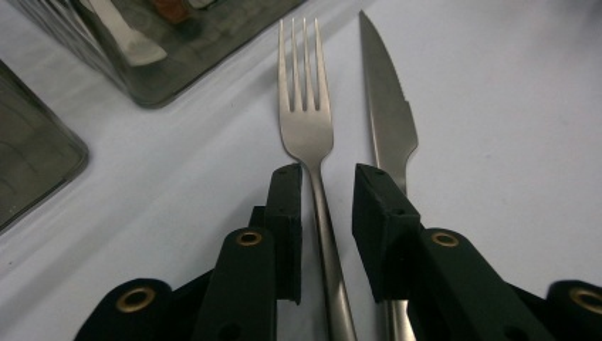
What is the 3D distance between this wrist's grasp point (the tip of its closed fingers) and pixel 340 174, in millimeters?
21

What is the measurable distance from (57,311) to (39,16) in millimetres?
142

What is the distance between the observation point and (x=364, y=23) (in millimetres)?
178

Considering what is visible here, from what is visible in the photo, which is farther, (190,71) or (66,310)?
(190,71)

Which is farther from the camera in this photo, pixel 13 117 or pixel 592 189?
pixel 592 189

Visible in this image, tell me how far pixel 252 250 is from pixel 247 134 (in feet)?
0.271

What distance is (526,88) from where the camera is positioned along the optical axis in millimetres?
162

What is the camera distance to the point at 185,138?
0.138 meters

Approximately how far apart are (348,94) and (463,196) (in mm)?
71

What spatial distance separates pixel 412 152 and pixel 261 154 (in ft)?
0.223

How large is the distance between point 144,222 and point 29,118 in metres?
0.050

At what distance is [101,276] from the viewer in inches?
4.30

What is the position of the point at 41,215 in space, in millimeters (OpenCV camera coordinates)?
(-100, 17, 118)

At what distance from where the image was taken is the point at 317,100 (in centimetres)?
14.9

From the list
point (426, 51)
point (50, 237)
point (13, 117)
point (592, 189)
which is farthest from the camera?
point (426, 51)

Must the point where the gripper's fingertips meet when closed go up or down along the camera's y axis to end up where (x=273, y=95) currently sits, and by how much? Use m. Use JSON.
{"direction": "up", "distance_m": 0.044}

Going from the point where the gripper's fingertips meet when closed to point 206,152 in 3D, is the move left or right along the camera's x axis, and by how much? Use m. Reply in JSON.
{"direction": "left", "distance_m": 0.051}

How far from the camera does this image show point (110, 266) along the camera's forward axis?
0.111 m

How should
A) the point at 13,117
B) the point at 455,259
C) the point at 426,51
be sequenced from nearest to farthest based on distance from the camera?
the point at 455,259, the point at 13,117, the point at 426,51

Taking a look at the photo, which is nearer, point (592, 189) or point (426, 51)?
point (592, 189)

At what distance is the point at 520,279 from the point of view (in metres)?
0.116

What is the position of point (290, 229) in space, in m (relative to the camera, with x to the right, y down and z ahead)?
(-0.003, 0.014, 0.075)

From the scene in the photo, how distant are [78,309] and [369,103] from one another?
14.2 cm

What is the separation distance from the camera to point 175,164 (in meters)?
0.132

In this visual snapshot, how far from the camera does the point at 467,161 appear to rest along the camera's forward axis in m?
0.139

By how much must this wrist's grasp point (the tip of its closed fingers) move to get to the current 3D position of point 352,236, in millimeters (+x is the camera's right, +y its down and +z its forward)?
(11, 18, 7)

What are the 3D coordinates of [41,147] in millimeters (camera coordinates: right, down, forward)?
(-90, -8, 106)
